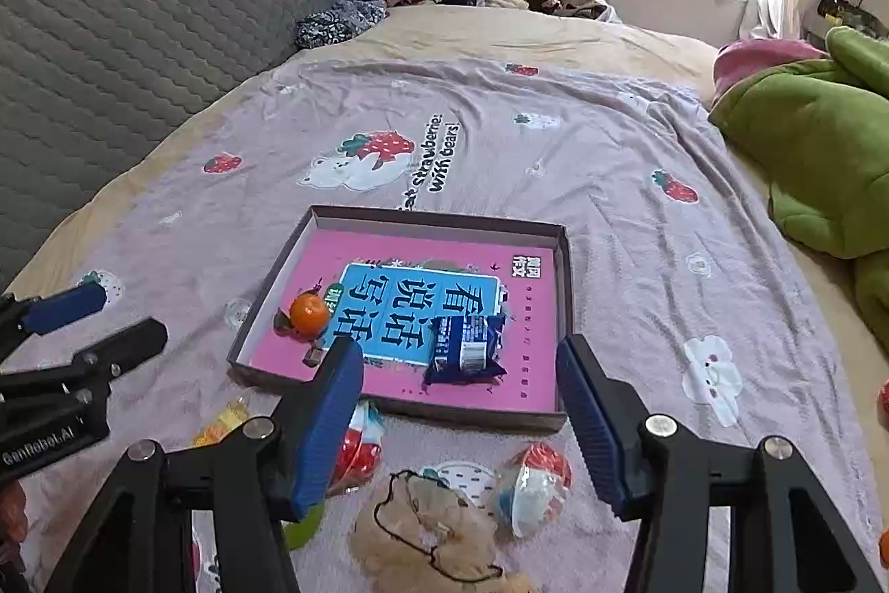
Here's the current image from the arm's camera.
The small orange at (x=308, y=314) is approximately 3.9 centimeters in width.
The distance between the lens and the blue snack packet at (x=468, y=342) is 35.2 centimeters.
